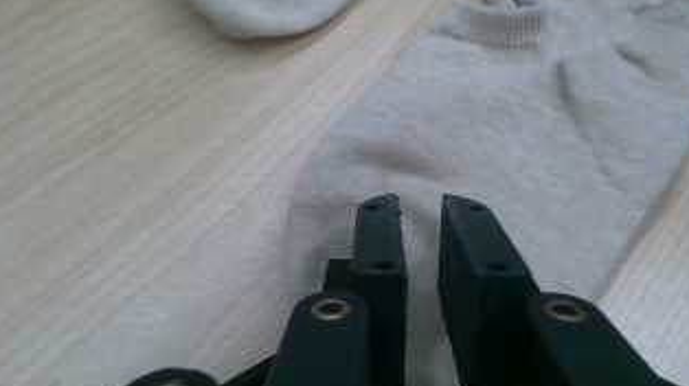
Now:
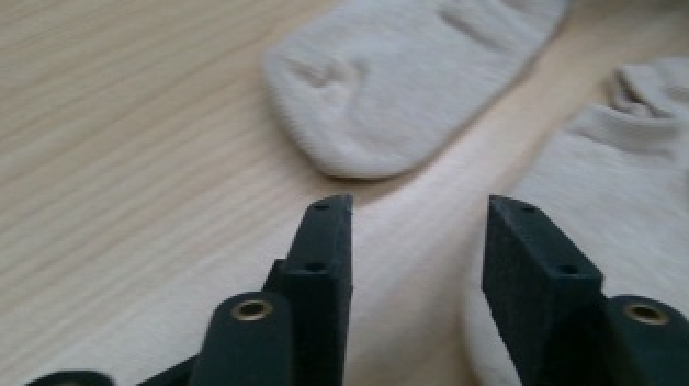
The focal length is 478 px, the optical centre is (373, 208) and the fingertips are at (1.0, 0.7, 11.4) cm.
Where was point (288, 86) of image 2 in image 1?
out of view
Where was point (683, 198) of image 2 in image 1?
[548, 93]
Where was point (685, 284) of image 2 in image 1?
[545, 183]
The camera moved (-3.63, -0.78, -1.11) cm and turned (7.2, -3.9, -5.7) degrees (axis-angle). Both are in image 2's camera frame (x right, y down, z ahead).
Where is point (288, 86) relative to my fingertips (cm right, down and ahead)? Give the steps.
Match in image 1: out of view, so can't triangulate
Estimated depth ≈ 18.3 cm
Right of the camera = (x - centre x) × depth / focal length = (288 - 373) × 18.3 / 478 = -3.3 cm
Down from the camera = (y - centre y) × depth / focal length = (86 - 208) × 18.3 / 478 = -4.7 cm
Offset = (right, down, depth) - fingertips = (-3.3, -4.7, 18.3) - (1.0, 0.7, 11.4) = (-4.3, -5.4, 6.9) cm
Between the fingers? no
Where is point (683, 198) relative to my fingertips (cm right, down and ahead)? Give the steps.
Match in image 1: (548, 93)
Lens distortion: small
Corrected for the turn = (548, 93) rotated by (-7.2, 3.9, 5.7) degrees = (590, 172)
Parallax in x = 590 - 683 = -93 px
Pixels from centre = 590 - 373 = 217 px
Depth = (focal length × move right - pixels from centre × move ahead) / parallax = (478 × (-3.63) - 217 × (-1.11)) / (-93) = (-1735.14 - (-240.87)) / (-93) = -1494.27 / (-93) = 16.1 cm
Right of the camera ≈ 10.6 cm
Down from the camera ≈ -0.4 cm
Offset = (right, down, depth) - fingertips = (10.6, -0.4, 16.1) - (1.0, 0.7, 11.4) = (9.6, -1.1, 4.7) cm
Between the fingers? no
